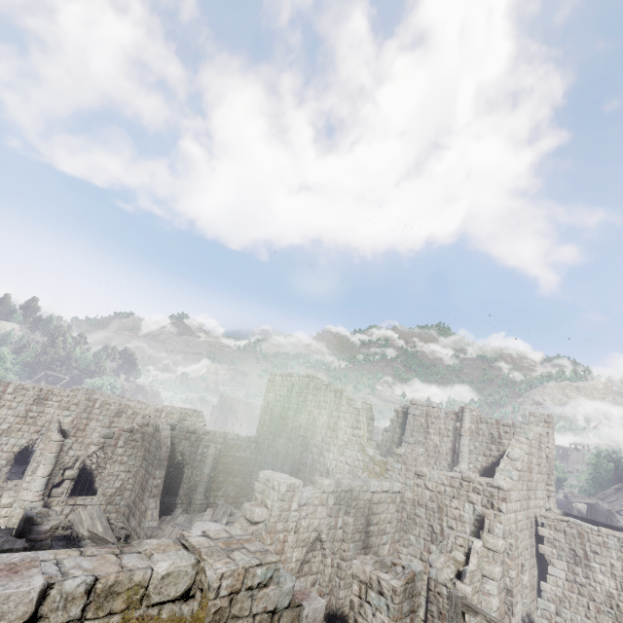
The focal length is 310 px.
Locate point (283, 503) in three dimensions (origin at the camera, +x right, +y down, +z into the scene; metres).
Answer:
(-1.02, 7.05, 11.42)

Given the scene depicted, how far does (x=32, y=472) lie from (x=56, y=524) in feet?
16.9

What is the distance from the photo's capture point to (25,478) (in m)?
17.1

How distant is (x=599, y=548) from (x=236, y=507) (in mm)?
23402

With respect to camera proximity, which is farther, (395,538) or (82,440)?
(82,440)

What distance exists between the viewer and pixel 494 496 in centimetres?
1508

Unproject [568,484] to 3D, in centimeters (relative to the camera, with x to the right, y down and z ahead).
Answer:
(3980, 2671, 4816)

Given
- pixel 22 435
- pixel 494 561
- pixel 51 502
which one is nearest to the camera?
pixel 494 561

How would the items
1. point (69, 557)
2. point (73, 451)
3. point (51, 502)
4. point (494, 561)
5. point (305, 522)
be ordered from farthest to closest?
point (73, 451) → point (51, 502) → point (494, 561) → point (305, 522) → point (69, 557)

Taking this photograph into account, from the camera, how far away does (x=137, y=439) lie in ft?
69.4

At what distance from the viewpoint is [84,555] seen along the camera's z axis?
4129mm

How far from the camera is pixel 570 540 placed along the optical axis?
54.6 feet

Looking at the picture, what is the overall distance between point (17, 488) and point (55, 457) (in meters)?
5.07

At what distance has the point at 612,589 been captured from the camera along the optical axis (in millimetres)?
15117

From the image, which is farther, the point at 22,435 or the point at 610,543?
the point at 22,435

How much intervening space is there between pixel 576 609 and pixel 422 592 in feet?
25.4

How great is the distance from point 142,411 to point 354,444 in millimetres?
16806

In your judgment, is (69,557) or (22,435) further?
(22,435)

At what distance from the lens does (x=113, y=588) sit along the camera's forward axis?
3.87m

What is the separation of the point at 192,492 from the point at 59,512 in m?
7.85

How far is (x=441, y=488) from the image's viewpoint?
1683 centimetres

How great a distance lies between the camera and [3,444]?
1923 centimetres

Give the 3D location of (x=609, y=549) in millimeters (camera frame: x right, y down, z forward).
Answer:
(14981, 11950, 15641)
